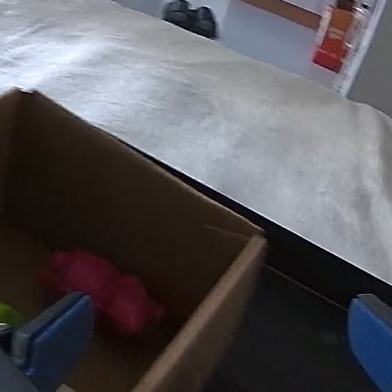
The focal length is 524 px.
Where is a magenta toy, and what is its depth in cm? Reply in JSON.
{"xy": [108, 287], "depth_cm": 24.3}
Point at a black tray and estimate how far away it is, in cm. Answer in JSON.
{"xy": [296, 316], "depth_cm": 31.3}
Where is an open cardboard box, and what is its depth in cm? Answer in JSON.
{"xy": [177, 344], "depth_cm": 16.4}
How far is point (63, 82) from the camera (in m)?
0.500
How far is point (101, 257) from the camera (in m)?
0.266
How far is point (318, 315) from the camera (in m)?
0.318
